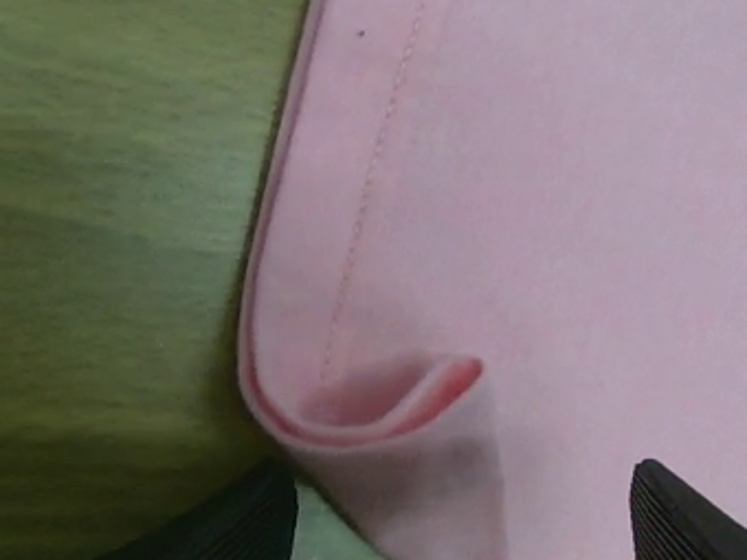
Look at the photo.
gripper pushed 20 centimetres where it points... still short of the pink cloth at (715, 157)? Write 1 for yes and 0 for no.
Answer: 0
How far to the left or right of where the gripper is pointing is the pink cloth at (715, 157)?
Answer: Right: 59 millimetres.
